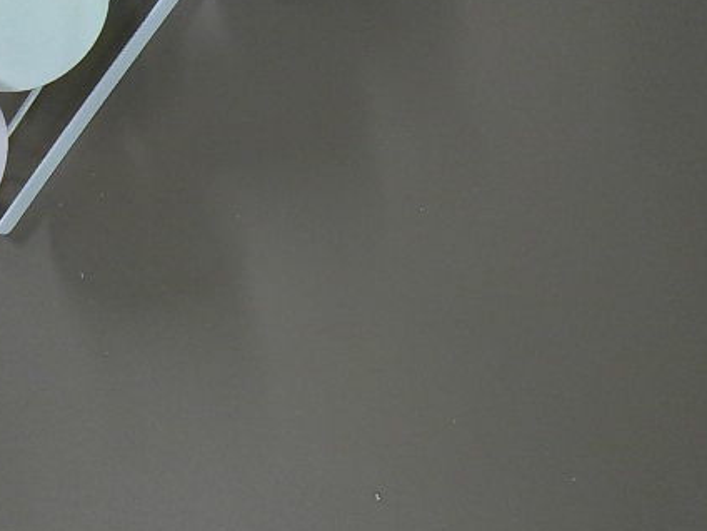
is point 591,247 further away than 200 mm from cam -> Yes
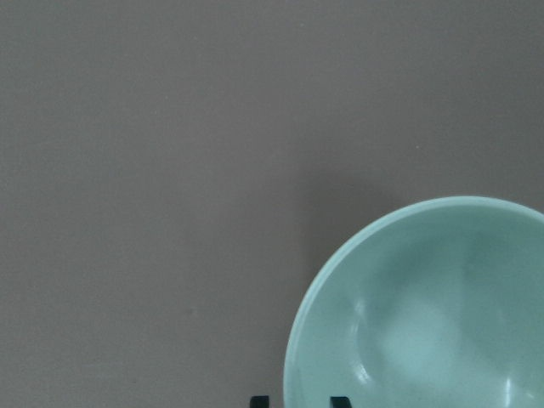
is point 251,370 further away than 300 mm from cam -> No
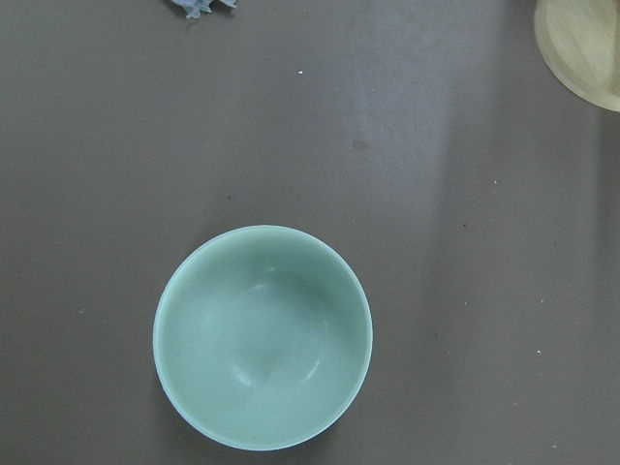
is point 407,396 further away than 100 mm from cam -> Yes
